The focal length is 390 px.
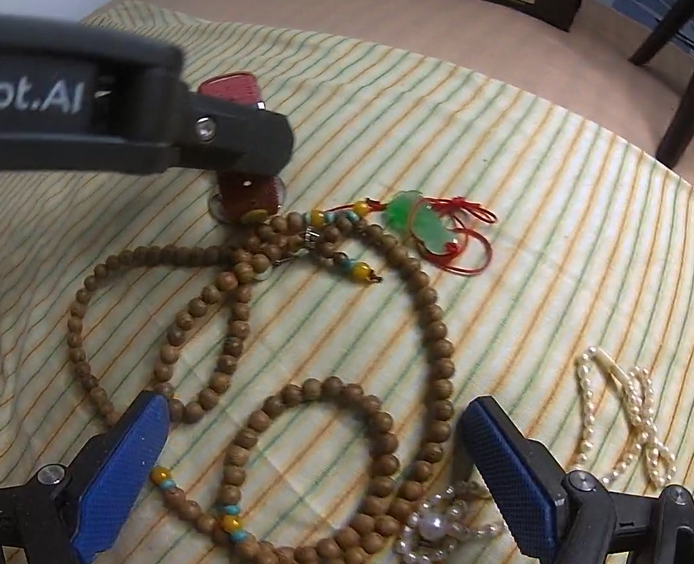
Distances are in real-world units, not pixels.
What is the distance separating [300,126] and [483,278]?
0.352 feet

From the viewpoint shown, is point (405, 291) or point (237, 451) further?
point (405, 291)

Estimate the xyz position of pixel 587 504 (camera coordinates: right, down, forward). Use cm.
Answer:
(5.2, 4.6, 6.2)

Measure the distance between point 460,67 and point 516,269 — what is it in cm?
12.8

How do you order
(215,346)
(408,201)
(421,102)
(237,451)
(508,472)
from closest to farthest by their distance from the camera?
(508,472) < (237,451) < (215,346) < (408,201) < (421,102)

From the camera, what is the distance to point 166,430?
0.104m

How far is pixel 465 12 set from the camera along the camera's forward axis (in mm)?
236

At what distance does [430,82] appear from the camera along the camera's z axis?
0.609 ft

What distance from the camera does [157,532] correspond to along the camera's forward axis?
98 millimetres

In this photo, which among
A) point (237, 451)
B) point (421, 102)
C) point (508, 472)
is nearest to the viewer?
point (508, 472)

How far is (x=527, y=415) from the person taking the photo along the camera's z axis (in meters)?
0.112

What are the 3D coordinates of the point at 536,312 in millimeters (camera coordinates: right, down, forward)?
(68, 11, 128)

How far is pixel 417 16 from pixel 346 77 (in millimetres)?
103

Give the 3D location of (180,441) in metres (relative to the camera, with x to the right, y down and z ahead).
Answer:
(-0.054, 0.053, 0.113)

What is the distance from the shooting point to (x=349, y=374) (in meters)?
0.122

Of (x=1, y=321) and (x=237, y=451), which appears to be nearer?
(x=237, y=451)

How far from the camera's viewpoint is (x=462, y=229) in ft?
0.472

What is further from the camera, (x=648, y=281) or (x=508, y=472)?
(x=648, y=281)

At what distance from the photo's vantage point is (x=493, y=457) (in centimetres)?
9.1

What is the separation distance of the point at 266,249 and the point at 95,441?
0.084m

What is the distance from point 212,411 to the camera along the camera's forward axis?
11.7 cm

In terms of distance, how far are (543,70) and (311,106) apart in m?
0.152
